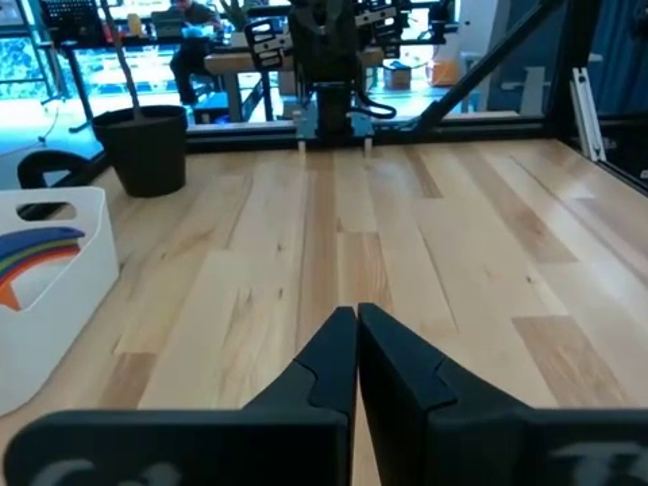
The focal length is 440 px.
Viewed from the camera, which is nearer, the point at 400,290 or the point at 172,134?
the point at 400,290

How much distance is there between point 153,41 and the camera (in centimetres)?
305.7

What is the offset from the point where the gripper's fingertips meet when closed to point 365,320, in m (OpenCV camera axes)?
(0.002, -0.003, -0.015)

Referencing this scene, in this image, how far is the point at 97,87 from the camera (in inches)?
148.92

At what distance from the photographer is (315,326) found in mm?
356

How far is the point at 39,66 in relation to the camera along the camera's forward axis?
3.724 meters

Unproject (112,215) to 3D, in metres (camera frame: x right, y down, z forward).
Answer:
(-0.270, -0.035, 0.550)

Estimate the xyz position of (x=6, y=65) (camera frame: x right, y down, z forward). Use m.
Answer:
(-2.760, -1.540, 3.691)

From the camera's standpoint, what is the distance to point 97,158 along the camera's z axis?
0.683 meters

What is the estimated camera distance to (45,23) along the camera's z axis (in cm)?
346.2

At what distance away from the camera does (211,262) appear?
0.444m

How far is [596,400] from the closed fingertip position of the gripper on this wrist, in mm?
258

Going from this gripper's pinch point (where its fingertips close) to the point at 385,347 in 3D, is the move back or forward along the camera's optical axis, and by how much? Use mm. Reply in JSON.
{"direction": "back", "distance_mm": 30}

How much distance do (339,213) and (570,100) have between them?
46.9cm

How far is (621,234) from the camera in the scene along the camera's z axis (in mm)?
467

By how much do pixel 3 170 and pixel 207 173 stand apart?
10.217 ft

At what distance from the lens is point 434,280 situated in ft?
1.331

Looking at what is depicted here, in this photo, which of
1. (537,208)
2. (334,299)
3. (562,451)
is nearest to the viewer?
(562,451)

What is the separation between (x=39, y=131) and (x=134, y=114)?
365.8 cm

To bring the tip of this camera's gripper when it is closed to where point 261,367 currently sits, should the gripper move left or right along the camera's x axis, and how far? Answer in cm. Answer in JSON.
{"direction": "left", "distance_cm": 5.3}

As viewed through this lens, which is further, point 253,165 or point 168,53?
point 168,53

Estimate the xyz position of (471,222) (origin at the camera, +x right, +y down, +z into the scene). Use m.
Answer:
(0.167, -0.024, 0.500)

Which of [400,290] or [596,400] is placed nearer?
[596,400]

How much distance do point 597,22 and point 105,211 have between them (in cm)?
73.6

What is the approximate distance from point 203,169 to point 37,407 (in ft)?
1.502

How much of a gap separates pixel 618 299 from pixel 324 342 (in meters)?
0.385

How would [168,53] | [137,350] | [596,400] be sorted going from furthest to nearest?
[168,53], [137,350], [596,400]
